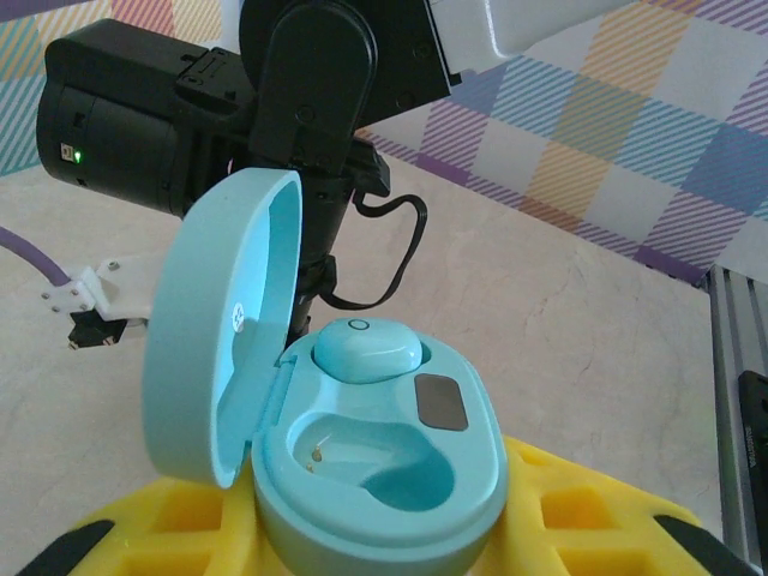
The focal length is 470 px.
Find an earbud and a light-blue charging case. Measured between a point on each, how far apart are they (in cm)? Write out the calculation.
Earbud: pixel (358, 351), depth ≈ 8.7 cm
Light-blue charging case: pixel (372, 467), depth ≈ 7.2 cm
Gap in the image plane ≈ 1.6 cm
Depth gap = 8.7 - 7.2 = 1.5 cm
Distance = √(gap in the image plane² + depth gap²) = √(1.6² + 1.5²) = 2.2 cm
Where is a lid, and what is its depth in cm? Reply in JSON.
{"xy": [220, 321], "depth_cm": 5.4}
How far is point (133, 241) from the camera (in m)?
0.440
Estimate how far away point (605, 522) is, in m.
0.062
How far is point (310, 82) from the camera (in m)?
0.151
